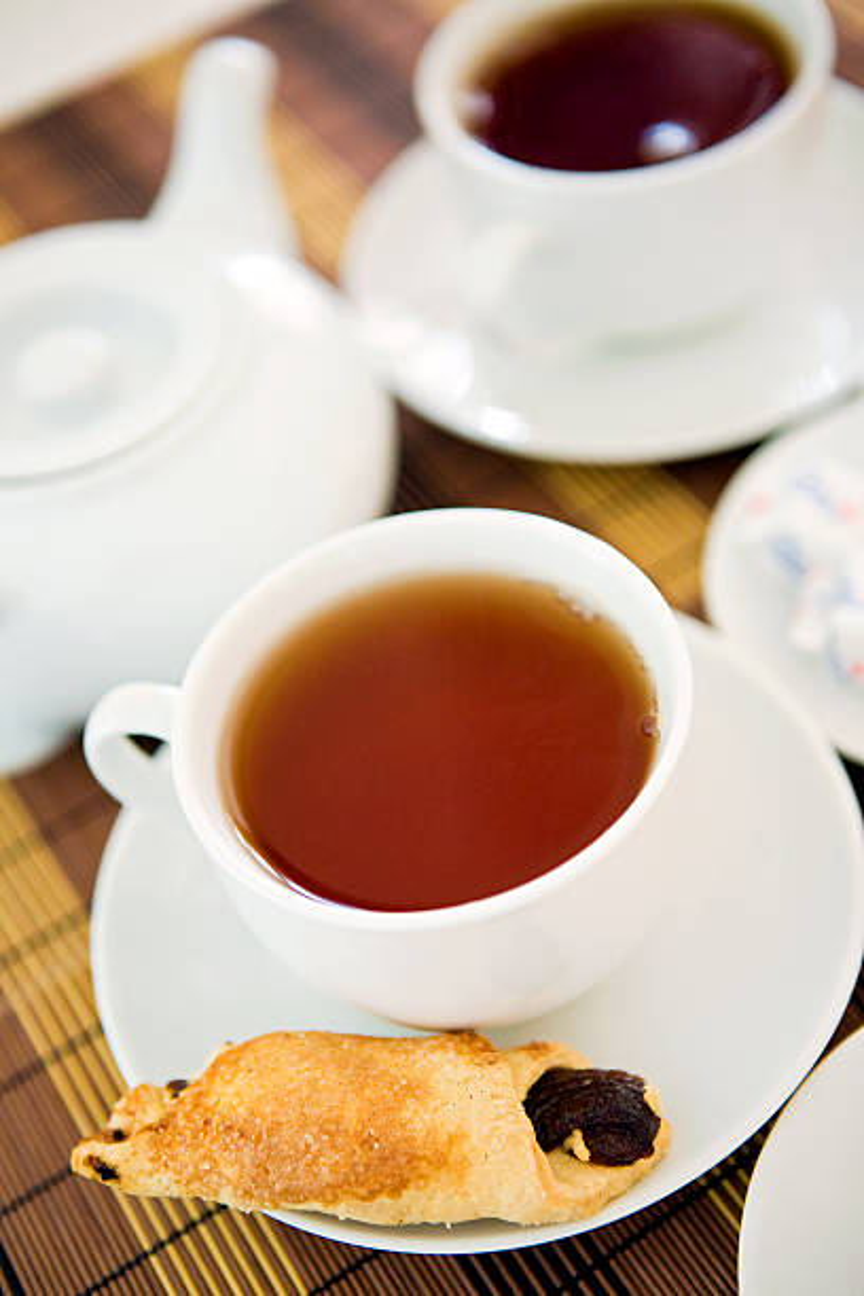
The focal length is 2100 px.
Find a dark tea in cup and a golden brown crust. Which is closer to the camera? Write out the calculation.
Dark tea in cup: at (437, 740), depth ≈ 40.7 cm
Golden brown crust: at (356, 1134), depth ≈ 36.0 cm
Comparison: 36.0 < 40.7
Answer: golden brown crust
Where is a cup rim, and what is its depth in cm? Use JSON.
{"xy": [443, 915], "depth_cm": 35.2}
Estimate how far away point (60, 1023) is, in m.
0.44
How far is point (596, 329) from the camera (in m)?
0.51
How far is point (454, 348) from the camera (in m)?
0.54
